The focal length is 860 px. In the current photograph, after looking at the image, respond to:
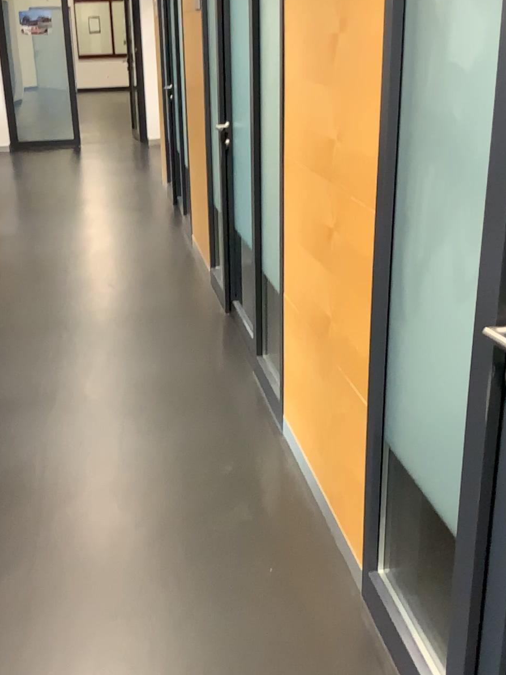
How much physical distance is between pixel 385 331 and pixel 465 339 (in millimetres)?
603

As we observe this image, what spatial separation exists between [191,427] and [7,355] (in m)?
1.29

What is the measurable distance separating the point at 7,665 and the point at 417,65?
1.72m

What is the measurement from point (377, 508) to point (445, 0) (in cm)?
134

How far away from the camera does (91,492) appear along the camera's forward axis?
292cm

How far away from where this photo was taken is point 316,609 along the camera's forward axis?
232 cm

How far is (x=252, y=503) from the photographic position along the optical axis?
9.28 ft

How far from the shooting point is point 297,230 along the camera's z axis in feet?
9.30

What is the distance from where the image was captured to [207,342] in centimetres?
429

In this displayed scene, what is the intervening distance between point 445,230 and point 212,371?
2.35 m

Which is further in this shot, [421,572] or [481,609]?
[421,572]

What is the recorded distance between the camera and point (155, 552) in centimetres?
257

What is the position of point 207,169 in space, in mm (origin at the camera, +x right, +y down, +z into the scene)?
(-254, -941, 4846)

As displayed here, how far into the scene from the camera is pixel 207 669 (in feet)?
6.89

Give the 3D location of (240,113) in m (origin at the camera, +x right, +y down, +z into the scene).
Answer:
(-0.06, -1.06, 4.10)

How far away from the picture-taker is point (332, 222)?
2408 millimetres

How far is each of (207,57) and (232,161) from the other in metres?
0.71

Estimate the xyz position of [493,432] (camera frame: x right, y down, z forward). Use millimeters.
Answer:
(418, 164, 1505)

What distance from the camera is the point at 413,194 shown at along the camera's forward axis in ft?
6.31
